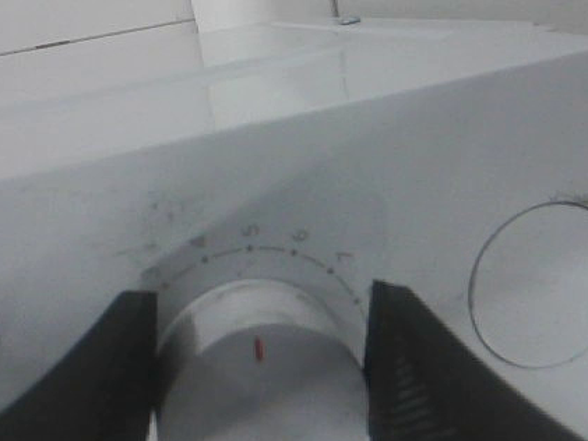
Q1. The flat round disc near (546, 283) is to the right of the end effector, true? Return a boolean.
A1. True

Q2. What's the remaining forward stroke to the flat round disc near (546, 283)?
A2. About 2.0 centimetres.

